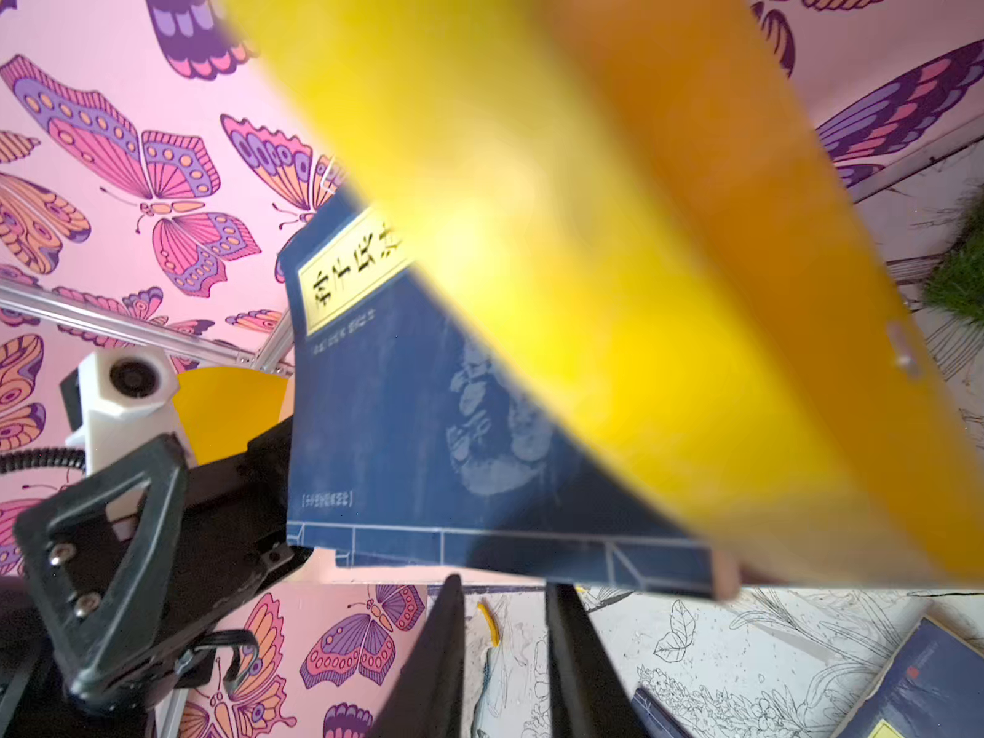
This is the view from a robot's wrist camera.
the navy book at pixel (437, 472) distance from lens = 123 millimetres.
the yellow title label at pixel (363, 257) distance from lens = 164 millimetres.
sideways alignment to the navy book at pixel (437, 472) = 21 millimetres left.
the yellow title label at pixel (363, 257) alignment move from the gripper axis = 57 millimetres left / 49 millimetres up.
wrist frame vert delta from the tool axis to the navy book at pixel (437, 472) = 5 millimetres up.
